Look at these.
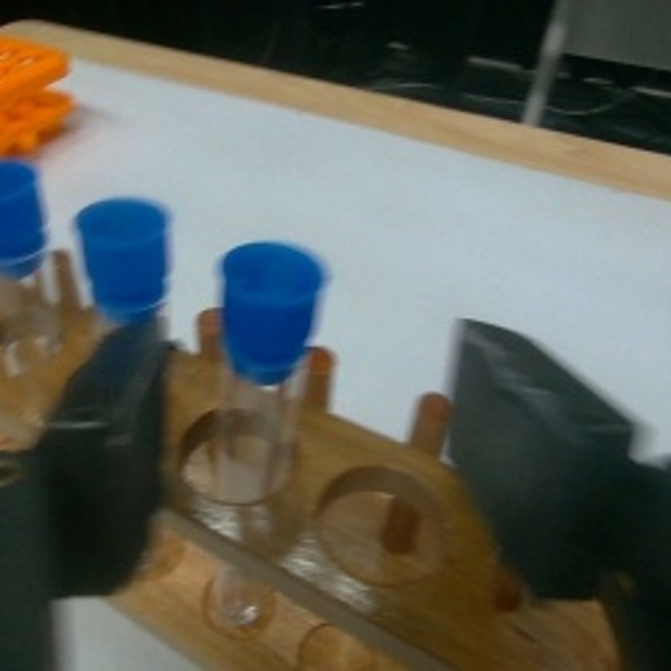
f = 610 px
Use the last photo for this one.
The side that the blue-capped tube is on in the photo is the left.
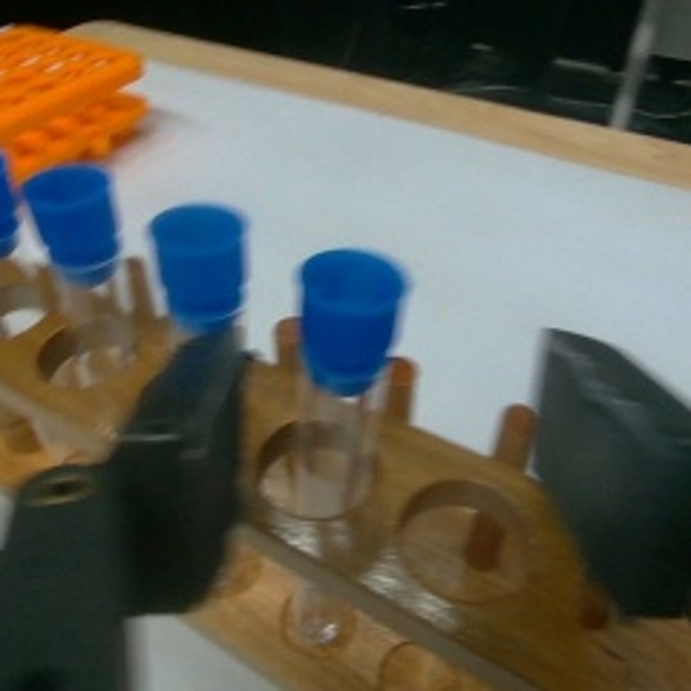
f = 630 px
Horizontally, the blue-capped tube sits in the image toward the left.
